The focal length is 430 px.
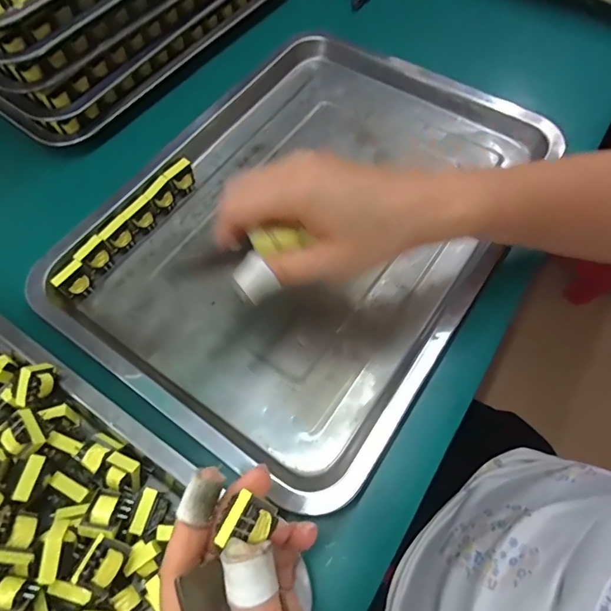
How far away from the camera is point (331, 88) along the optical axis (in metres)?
0.438

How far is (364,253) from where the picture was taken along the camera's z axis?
24.2 cm

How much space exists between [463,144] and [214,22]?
303 millimetres

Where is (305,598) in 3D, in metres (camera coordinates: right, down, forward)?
(0.000, 0.155, 0.230)

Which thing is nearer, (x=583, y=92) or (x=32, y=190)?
(x=583, y=92)

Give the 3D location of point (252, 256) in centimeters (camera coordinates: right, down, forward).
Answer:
(-2.9, -2.7, 23.9)

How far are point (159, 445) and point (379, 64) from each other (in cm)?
40.9

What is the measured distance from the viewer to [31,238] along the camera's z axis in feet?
2.193

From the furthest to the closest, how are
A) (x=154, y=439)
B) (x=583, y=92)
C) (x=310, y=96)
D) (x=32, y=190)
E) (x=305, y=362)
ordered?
1. (x=32, y=190)
2. (x=583, y=92)
3. (x=310, y=96)
4. (x=305, y=362)
5. (x=154, y=439)

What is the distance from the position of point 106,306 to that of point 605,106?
0.631m

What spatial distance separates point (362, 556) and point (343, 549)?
0.040 feet

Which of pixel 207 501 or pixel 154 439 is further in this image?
pixel 154 439

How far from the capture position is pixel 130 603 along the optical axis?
23.6 centimetres

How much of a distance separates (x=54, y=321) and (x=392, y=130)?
337mm

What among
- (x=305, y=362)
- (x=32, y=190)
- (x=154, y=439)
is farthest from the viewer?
(x=32, y=190)

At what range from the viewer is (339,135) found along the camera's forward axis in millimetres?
420

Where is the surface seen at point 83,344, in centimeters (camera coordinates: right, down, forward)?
(-15.4, 2.7, 30.0)

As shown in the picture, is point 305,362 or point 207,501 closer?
point 207,501

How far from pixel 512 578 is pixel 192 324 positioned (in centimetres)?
29.6

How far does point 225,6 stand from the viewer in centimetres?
48.3

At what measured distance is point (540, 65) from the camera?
1.919 feet

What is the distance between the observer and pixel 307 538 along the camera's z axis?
0.202 meters

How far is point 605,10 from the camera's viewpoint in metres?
0.469
